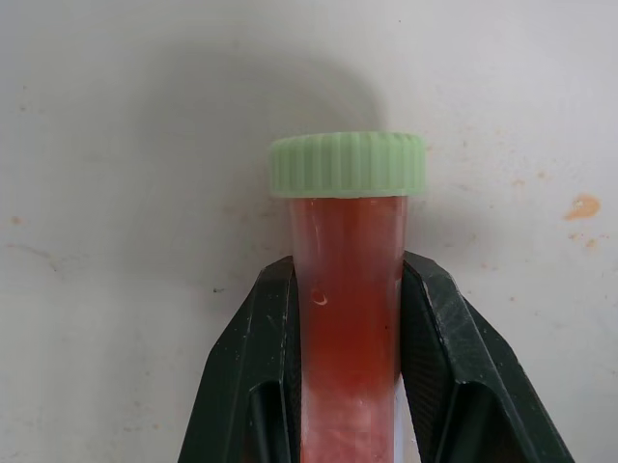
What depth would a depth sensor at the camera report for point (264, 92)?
about 0.094 meters
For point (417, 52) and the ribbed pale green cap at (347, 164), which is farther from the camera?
point (417, 52)
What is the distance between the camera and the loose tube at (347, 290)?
about 0.078 meters
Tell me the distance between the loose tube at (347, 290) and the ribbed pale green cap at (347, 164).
about 0.025 meters
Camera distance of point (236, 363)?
about 0.063 meters
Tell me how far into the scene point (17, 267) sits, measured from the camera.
about 0.102 meters
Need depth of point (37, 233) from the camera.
about 0.101 meters
